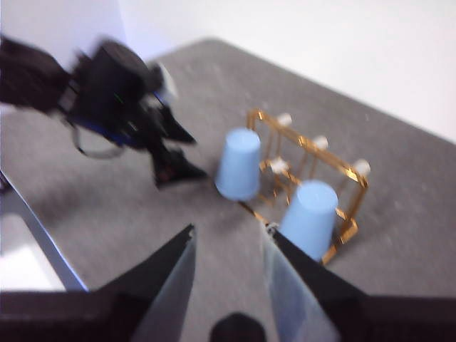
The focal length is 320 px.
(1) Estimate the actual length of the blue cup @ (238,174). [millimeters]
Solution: 129 mm
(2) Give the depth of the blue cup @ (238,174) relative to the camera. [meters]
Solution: 0.534 m
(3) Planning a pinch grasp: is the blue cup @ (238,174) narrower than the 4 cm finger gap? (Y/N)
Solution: N
